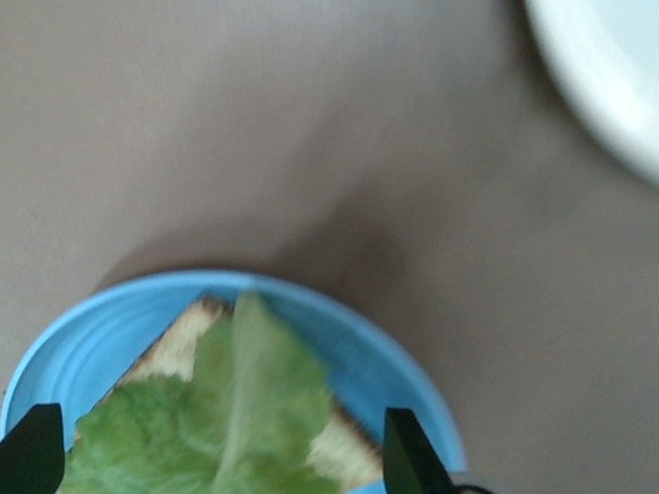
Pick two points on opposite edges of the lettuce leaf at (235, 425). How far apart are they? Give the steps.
Physical size ≈ 10.9 cm
Endpoints: (78, 425), (323, 425)
Size in the image = 323 - 78 = 245 px
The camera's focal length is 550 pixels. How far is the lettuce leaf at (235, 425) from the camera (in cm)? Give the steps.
Distance = focal length * physical size / size in the image = 550 * 10.9 / 245 = 24.5 cm
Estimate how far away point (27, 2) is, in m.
0.210
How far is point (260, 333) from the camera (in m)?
0.217
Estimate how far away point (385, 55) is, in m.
0.198
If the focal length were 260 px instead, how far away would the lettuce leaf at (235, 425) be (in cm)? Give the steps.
Distance = focal length * physical size / size in the image = 260 * 10.9 / 245 = 11.6 cm
